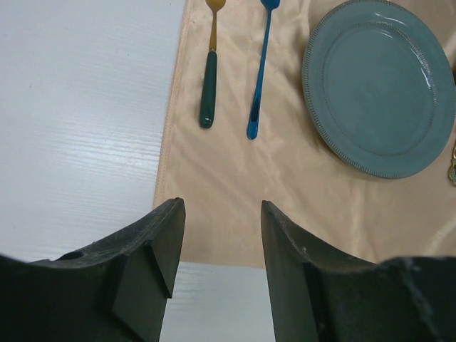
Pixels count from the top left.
From where the picture was taken, the spoon at pixel x=252, y=121 is about 30 centimetres away.
Measured against the claw, the spoon at pixel x=252, y=121 lies right.
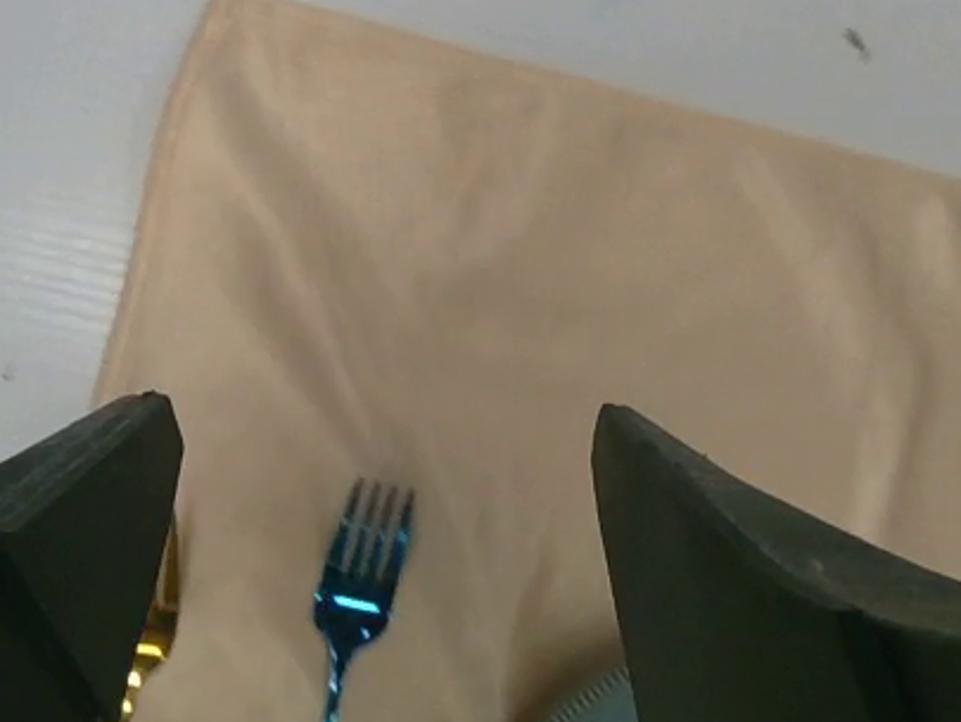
From where the picture was taken, the blue fork at pixel x=354, y=597 is about 29 centimetres away.
Measured against the claw, the blue fork at pixel x=354, y=597 lies left.
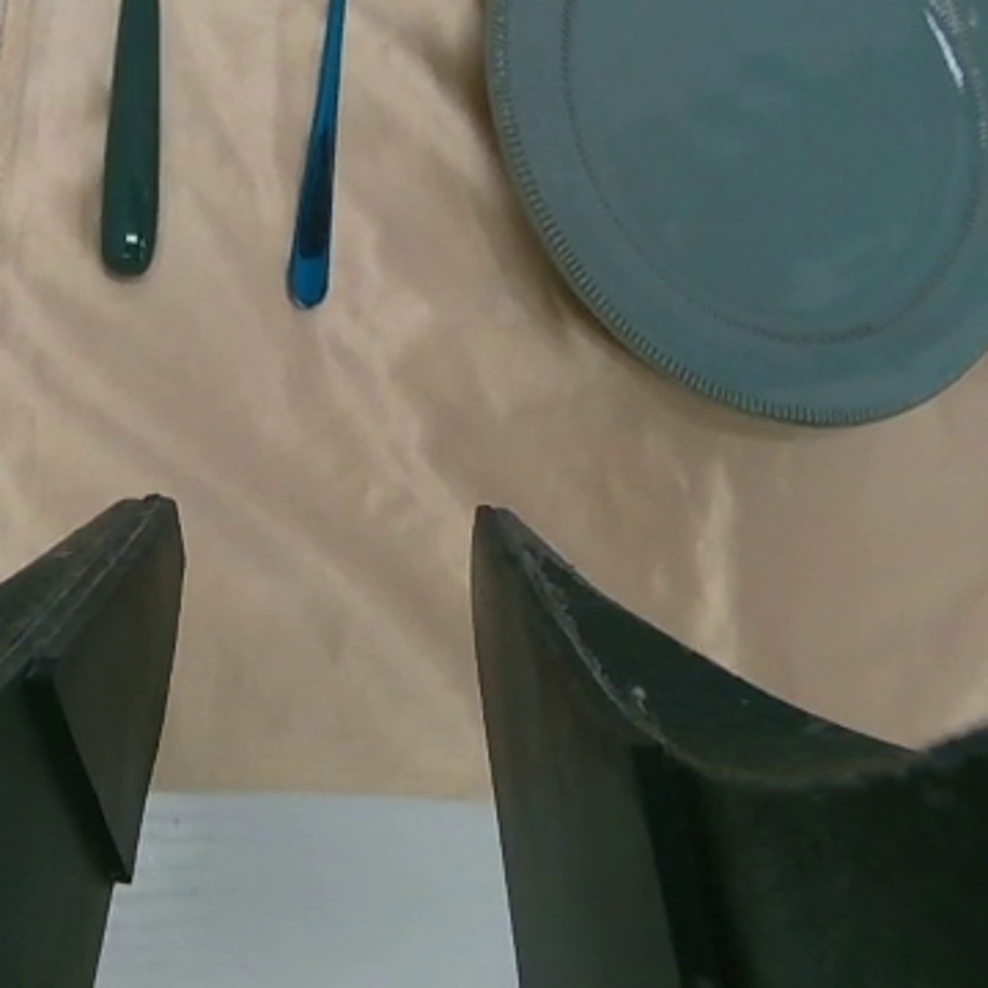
From where the picture was taken, the dark green handle at pixel x=135, y=111 is about 29 centimetres away.
Measured against the claw, the dark green handle at pixel x=135, y=111 lies left.
